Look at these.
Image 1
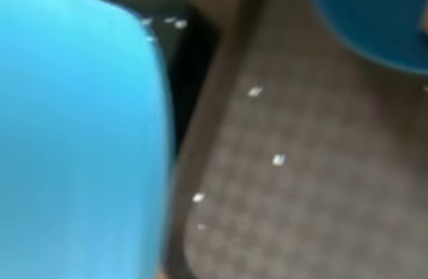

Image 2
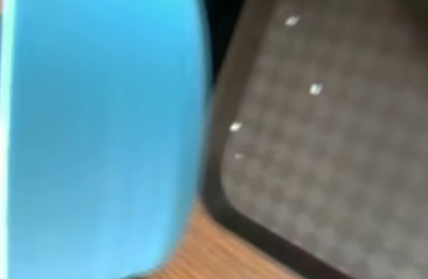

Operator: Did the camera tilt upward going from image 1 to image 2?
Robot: no
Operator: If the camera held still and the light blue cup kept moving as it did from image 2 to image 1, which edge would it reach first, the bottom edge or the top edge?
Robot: the bottom edge
